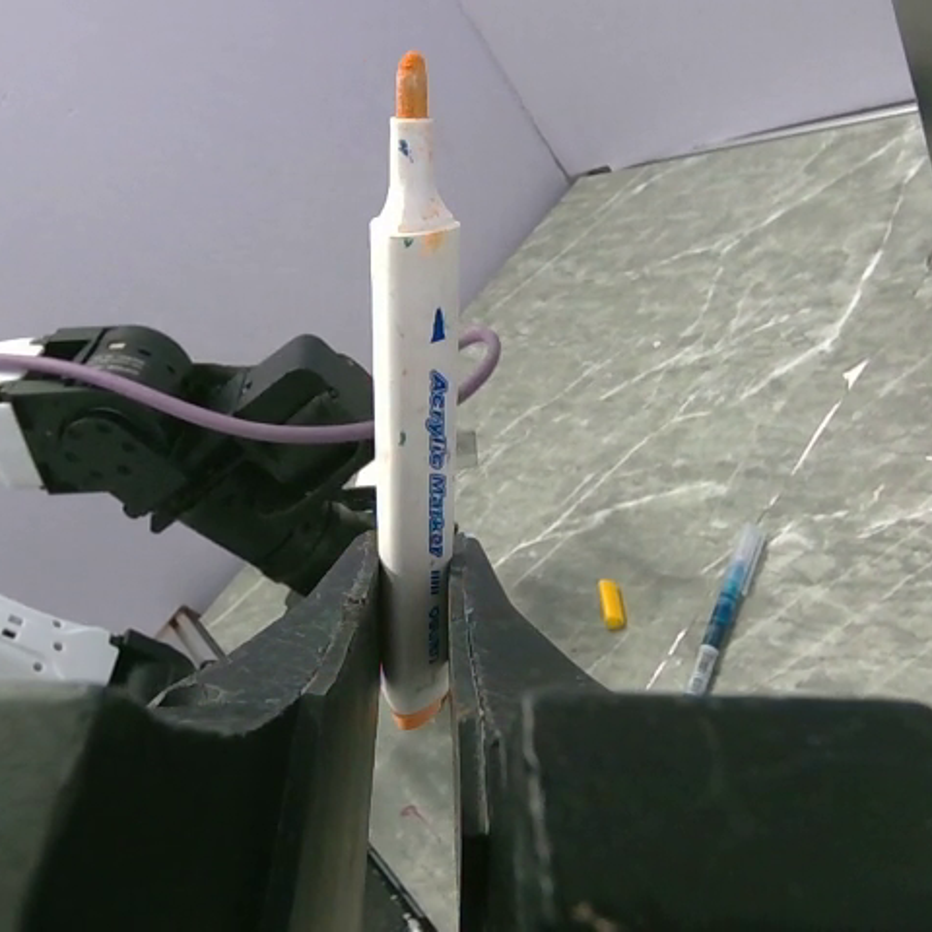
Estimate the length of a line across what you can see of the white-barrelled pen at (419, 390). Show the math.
Actual span ≈ 1.2 cm
Endpoints: (375, 391), (456, 390)
Span in the image = sqrt((456 - 375)^2 + (391 - 390)^2) = 81 px
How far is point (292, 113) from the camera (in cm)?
79.8
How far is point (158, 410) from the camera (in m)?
0.345
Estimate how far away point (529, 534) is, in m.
0.575
